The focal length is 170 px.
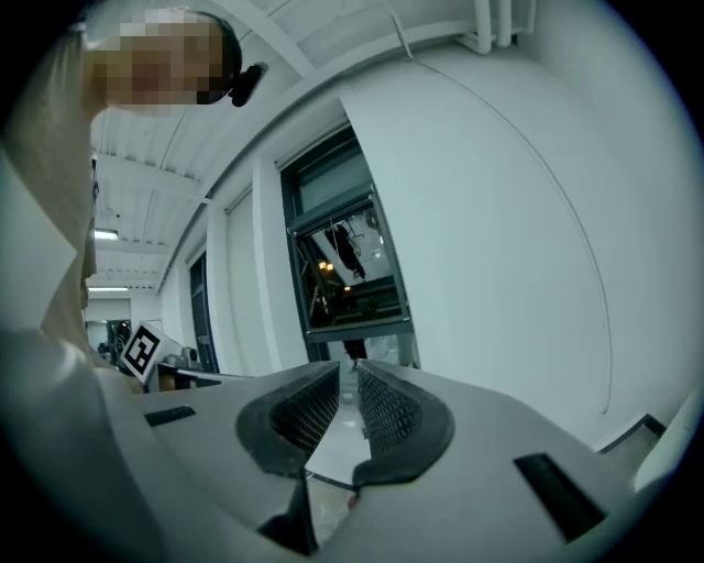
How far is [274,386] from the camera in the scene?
0.215ft

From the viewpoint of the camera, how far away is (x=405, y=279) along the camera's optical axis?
0.616 metres

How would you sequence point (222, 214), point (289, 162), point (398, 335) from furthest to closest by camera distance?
point (222, 214) → point (289, 162) → point (398, 335)

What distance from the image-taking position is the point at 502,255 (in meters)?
0.458

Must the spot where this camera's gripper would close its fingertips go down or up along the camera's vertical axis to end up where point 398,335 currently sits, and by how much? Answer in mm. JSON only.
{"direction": "down", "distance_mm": 274}

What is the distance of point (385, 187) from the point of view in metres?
0.655

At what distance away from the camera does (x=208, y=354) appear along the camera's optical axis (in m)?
2.070

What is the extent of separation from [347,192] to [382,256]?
48.6 cm

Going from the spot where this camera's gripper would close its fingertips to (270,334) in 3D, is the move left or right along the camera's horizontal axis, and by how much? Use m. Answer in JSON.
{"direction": "left", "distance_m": 0.467}

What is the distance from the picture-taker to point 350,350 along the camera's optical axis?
108.1cm

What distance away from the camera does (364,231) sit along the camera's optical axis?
3.335 feet

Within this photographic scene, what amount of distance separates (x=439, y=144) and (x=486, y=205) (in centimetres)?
33.9

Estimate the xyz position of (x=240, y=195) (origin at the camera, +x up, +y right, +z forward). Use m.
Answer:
(0.936, -1.180, 1.512)

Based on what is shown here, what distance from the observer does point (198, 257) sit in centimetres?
213.5

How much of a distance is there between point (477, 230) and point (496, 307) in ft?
0.925

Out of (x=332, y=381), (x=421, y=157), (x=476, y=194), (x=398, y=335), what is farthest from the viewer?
(x=398, y=335)

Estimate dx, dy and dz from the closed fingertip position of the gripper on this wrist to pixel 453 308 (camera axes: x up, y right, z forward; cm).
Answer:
(-4.7, 38.3, 42.6)

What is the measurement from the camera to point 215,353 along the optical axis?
1.937 meters

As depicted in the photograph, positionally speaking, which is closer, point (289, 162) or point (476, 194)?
point (476, 194)

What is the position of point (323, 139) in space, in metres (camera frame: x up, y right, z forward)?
(1.139, -0.196, 1.091)

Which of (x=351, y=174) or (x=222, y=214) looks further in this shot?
(x=222, y=214)

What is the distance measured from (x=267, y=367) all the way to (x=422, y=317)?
1.332 m

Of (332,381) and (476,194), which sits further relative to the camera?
(476,194)

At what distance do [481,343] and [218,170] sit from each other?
2320 mm

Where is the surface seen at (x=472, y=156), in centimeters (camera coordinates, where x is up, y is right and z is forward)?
(50.6, 50.5, 48.8)

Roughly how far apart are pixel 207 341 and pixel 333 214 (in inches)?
106.09

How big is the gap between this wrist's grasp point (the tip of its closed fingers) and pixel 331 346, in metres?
1.253
